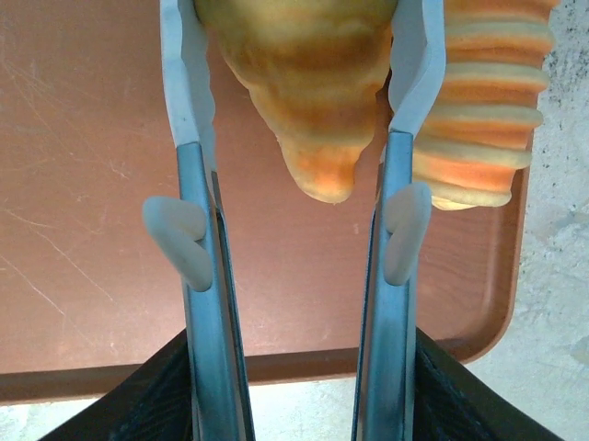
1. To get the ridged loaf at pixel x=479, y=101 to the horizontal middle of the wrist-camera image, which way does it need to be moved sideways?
Left
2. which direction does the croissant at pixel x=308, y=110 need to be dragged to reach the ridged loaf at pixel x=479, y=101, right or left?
Right
